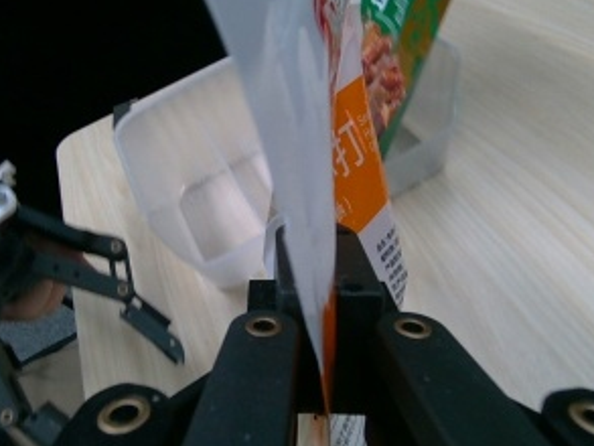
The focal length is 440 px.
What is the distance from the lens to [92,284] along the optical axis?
21.4 centimetres

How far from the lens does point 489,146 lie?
366mm

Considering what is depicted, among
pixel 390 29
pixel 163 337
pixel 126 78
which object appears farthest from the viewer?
pixel 126 78

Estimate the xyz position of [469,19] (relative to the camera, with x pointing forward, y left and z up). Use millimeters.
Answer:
(470, -179, 213)

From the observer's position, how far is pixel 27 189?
1.025 m

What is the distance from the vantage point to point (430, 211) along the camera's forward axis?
0.341m

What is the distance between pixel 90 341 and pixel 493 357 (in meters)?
0.288

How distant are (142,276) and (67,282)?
152 millimetres

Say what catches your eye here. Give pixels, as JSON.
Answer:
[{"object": "thin bag", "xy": [335, 130]}]

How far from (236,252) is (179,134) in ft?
0.447

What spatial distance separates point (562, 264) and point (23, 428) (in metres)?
0.319

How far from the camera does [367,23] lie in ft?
1.141

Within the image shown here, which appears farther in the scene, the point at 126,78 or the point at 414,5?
the point at 126,78

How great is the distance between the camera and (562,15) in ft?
1.445

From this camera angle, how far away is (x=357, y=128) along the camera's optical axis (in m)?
0.131

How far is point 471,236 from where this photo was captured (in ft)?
1.056

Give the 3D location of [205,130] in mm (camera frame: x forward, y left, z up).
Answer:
(381, 80, 81)

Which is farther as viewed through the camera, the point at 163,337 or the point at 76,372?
the point at 76,372
